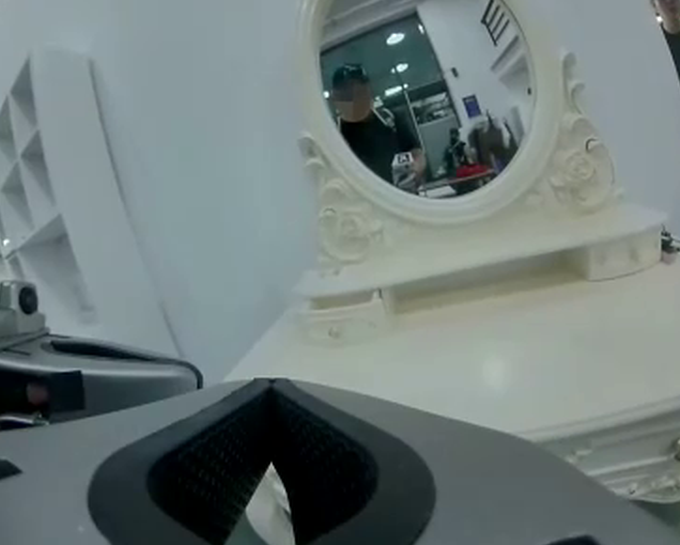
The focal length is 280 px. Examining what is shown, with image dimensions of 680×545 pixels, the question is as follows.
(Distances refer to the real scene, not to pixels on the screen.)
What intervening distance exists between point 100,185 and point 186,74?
0.496 metres

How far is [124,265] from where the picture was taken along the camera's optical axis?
2.639ft

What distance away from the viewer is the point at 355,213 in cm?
62.9

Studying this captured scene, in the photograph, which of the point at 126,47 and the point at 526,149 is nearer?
the point at 526,149

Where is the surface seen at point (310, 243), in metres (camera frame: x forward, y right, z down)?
(0.729, -0.074, -0.075)

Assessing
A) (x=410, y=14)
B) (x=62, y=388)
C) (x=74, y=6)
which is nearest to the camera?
(x=62, y=388)

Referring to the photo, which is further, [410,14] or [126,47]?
[126,47]

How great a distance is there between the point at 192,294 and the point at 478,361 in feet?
2.803

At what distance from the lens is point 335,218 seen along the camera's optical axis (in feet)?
2.128

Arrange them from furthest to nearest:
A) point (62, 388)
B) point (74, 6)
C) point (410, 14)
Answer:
point (74, 6) > point (410, 14) > point (62, 388)

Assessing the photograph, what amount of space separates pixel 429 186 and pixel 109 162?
105.6 cm

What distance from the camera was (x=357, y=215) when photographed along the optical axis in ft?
2.058

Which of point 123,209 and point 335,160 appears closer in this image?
point 335,160

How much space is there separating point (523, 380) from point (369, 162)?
50.2cm

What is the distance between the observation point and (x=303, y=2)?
0.463m

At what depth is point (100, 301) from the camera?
704 millimetres

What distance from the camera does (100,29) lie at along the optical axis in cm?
58.7

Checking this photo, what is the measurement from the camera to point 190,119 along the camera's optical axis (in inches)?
26.39

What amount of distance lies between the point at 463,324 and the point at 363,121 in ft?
1.523

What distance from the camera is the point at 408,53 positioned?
0.521 m

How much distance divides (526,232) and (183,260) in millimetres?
957

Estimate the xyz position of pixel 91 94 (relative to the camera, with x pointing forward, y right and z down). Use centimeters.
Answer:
(66.7, -90.1, -65.1)

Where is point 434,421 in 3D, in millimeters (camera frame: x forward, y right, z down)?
(84, 30, 46)
